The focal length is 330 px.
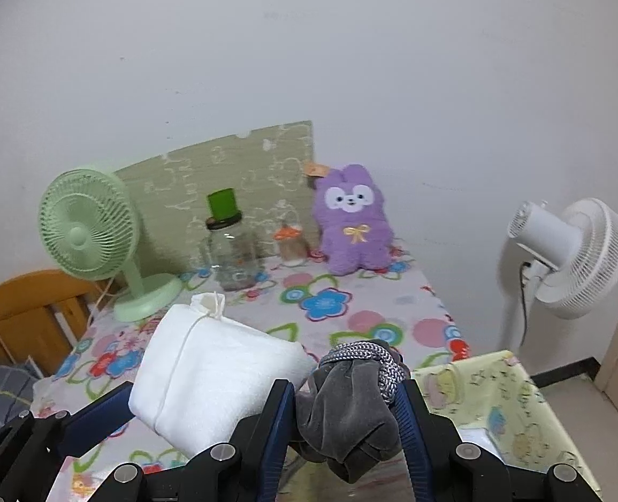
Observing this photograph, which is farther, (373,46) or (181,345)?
(373,46)

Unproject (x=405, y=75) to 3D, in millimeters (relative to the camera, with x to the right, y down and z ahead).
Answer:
(189, -380, 609)

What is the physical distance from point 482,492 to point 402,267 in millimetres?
568

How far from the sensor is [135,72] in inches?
23.03

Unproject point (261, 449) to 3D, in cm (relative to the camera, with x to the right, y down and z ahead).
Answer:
(-1.4, 5.1, 7.5)

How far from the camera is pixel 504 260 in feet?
2.534

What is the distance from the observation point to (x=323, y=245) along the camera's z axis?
0.632m

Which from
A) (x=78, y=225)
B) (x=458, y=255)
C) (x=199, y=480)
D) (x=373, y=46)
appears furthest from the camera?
(x=458, y=255)

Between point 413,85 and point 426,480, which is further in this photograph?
point 413,85

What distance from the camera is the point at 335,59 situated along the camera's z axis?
0.599 m

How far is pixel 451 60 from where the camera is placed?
0.589 meters

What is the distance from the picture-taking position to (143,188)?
0.693 m

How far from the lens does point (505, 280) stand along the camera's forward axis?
79.4 centimetres

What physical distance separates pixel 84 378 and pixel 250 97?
61.7 cm

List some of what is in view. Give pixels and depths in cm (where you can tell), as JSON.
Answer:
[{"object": "wooden chair", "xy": [21, 308]}, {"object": "yellow fabric box", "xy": [508, 410], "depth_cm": 21.2}, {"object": "braided cord", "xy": [390, 372]}, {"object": "white floor fan", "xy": [572, 260], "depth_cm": 53.7}]

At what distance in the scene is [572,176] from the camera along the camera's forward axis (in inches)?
26.46

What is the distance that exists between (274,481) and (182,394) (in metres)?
0.070

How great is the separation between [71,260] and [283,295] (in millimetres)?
416
